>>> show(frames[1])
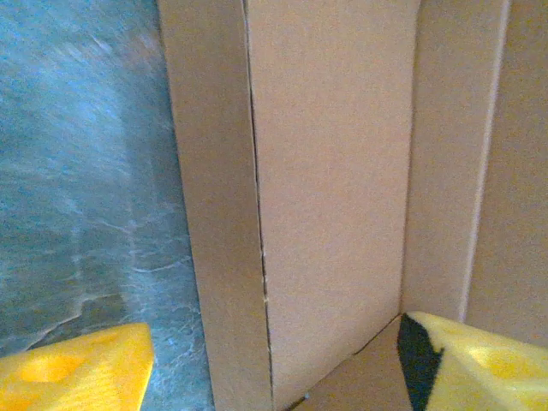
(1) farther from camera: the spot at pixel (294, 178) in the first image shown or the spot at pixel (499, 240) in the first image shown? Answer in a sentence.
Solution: The spot at pixel (499, 240) in the first image shown sits farther back.
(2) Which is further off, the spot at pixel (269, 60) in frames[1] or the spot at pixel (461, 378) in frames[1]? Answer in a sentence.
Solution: That would be the spot at pixel (269, 60) in frames[1].
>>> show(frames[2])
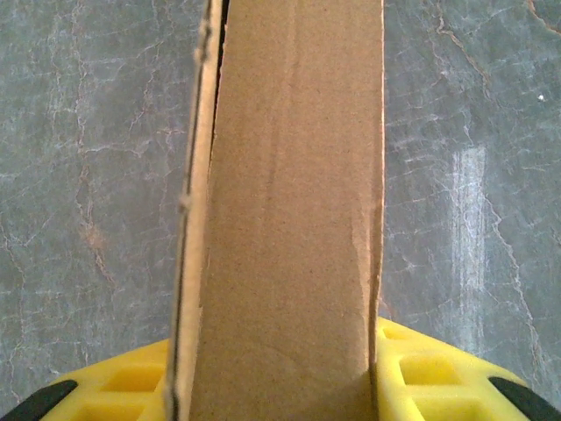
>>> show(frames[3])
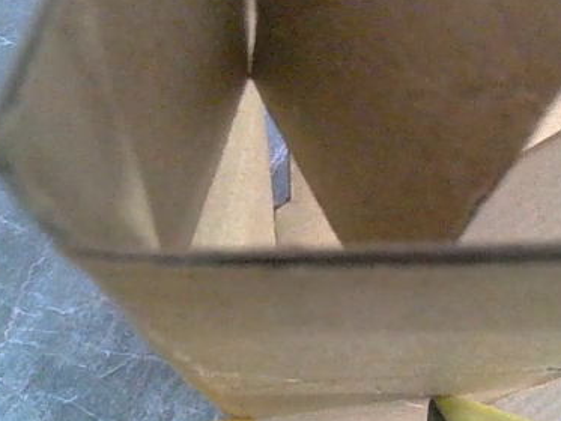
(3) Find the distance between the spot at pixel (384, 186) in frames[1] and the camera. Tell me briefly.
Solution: 7.1 inches.
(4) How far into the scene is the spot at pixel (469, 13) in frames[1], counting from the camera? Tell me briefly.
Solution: About 6.0 inches from the camera.
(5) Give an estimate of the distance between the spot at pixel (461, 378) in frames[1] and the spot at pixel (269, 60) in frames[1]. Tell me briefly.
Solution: roughly 4.1 inches
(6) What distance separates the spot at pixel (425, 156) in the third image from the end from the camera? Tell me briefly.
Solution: Approximately 7.3 inches.
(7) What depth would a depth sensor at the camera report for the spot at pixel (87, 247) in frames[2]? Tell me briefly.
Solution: Maybe 8.6 inches.
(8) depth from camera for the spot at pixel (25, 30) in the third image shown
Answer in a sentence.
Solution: The camera is 6.5 inches from the spot at pixel (25, 30) in the third image shown.
